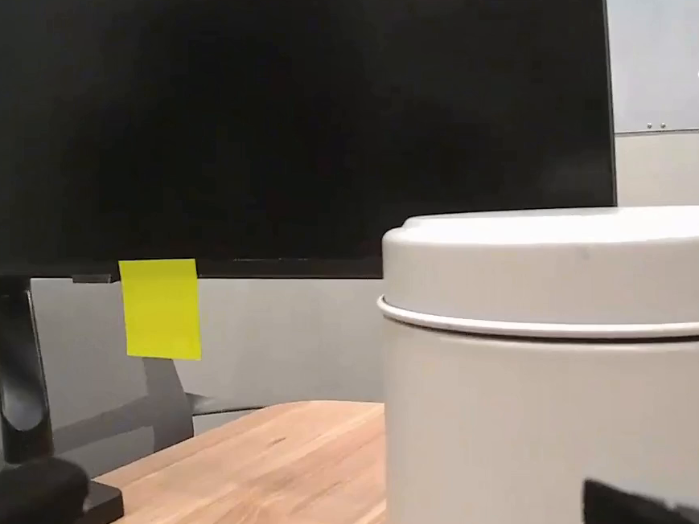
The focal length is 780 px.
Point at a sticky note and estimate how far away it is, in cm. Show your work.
Location: (162, 292)
Edges: (157, 260), (163, 357)
Apparent size = sqrt((163 - 157)^2 + (357 - 260)^2) = 97 px
Real size ≈ 7.5 cm
Distance = focal length * real size / apparent size = 780 * 7.5 / 97 = 60.3 cm
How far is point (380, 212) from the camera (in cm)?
49.7
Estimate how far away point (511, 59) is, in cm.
43.9
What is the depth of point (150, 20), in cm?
55.3
